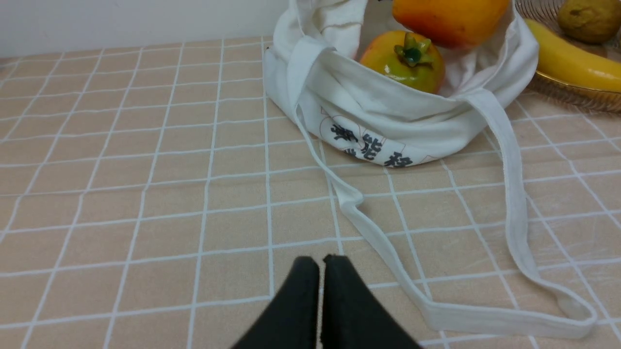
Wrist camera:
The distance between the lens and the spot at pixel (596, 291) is 27 cm.
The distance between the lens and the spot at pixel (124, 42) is 54 cm.
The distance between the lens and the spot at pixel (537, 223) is 31 cm.
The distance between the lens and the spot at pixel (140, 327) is 26 cm.
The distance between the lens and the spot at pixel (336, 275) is 10 cm.
